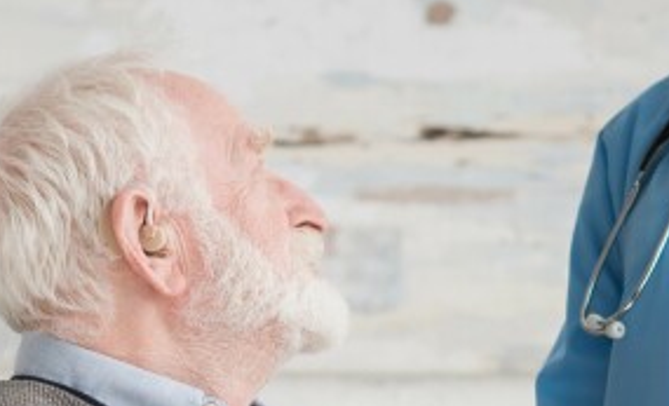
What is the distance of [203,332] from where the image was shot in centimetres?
163

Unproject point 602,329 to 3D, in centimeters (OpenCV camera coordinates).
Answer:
(24, 11, 181)

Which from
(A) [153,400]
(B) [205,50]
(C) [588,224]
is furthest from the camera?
(B) [205,50]

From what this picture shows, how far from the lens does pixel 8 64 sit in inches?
113

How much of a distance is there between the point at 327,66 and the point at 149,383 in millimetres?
1377

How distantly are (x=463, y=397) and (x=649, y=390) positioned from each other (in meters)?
1.22

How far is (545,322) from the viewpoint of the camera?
9.61ft

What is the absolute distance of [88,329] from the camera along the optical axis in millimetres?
1598

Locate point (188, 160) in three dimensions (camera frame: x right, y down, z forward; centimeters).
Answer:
(-12, -4, 163)

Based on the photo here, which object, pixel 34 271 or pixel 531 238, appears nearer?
pixel 34 271

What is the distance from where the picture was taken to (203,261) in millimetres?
1619

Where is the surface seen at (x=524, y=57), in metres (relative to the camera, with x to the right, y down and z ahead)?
(0.28, -0.21, 2.93)

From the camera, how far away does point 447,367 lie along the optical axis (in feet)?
9.58

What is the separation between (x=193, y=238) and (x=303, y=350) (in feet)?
0.51

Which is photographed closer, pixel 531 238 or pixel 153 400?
pixel 153 400

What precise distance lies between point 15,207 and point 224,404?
0.24 m

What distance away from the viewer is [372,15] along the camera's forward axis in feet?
9.54

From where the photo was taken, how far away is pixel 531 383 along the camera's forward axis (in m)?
2.95

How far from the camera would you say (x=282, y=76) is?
2899 millimetres

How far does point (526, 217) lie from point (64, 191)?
4.70 ft

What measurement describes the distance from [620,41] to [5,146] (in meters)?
1.50

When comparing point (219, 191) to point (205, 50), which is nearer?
point (219, 191)

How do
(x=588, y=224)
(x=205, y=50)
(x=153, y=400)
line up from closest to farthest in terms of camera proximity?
(x=153, y=400)
(x=588, y=224)
(x=205, y=50)
